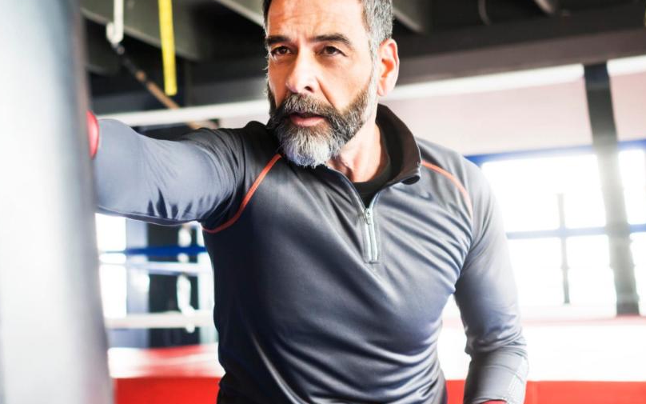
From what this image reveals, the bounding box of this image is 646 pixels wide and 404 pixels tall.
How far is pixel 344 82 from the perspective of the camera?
4.04ft

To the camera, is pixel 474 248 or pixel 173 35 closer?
pixel 474 248

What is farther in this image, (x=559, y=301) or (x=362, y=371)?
(x=559, y=301)

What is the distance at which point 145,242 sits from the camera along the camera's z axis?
7920 millimetres

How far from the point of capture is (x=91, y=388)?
0.35 meters

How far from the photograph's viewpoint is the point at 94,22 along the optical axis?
23.7 ft

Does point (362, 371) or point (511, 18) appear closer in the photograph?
point (362, 371)

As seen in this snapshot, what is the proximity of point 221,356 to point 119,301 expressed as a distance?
778 cm

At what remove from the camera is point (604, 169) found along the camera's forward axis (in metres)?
2.89

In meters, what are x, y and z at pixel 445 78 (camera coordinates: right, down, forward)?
(1.03, -1.04, 7.20)

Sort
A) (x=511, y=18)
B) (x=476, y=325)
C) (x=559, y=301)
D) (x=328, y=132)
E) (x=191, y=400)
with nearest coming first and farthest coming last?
(x=328, y=132) < (x=476, y=325) < (x=191, y=400) < (x=511, y=18) < (x=559, y=301)

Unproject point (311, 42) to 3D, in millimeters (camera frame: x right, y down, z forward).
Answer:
(-17, -228, 1212)

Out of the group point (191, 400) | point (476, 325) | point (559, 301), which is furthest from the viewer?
point (559, 301)

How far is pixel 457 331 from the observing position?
13.1 ft

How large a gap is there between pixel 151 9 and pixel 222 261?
245 inches

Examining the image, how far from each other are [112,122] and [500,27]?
6.41 meters

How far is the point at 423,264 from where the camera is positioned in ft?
4.25

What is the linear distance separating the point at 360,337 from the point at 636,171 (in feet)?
24.2

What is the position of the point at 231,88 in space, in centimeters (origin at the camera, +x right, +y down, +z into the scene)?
(-85, -105, 780)

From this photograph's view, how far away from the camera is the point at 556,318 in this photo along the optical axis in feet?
15.1

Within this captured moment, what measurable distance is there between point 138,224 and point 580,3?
4390 millimetres

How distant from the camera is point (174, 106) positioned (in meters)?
6.92

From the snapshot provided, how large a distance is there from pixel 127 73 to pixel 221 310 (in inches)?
279
